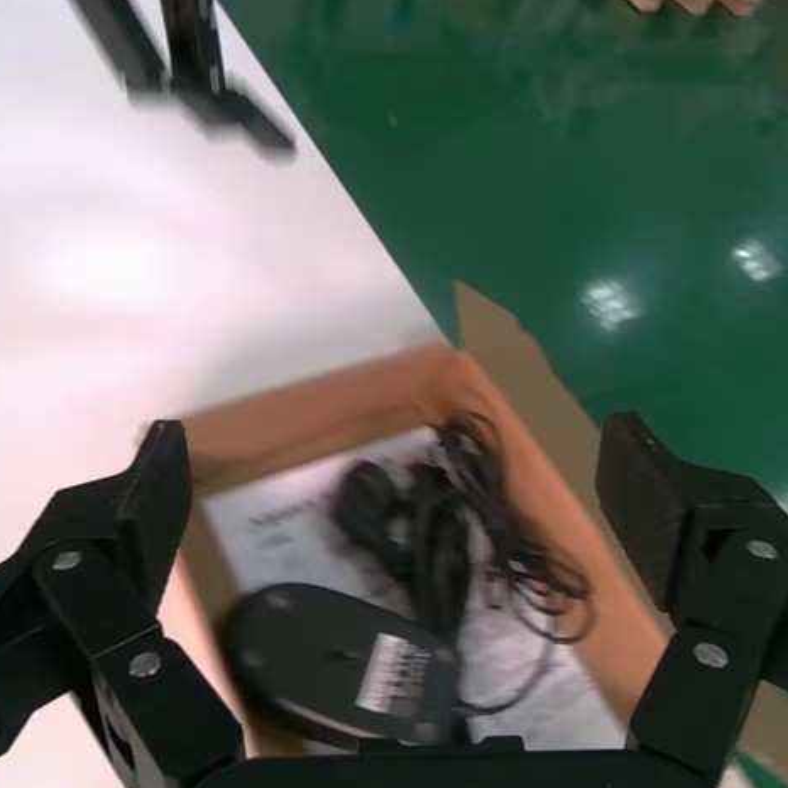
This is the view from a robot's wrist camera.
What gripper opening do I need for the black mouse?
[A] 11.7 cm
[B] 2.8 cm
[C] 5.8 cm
C
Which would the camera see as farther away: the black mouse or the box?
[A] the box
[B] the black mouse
A
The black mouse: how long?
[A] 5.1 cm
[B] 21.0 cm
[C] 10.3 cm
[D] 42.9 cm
C
